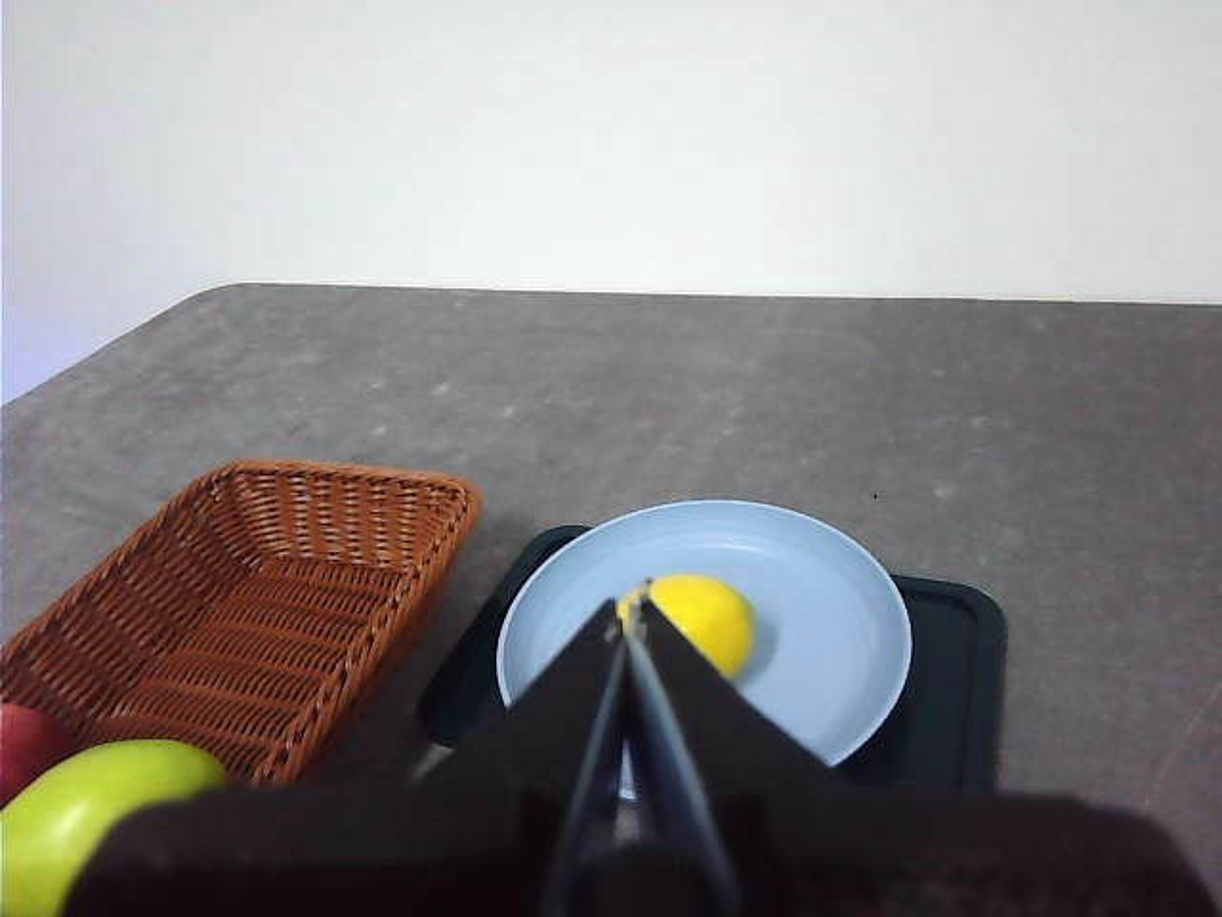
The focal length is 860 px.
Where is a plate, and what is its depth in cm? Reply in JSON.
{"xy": [823, 631], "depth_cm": 43.1}
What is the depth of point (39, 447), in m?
0.74
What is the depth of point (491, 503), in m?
0.58
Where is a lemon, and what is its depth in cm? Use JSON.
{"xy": [707, 618], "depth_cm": 39.0}
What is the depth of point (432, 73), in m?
0.78
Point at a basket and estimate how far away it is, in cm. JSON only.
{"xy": [266, 602], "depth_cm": 51.1}
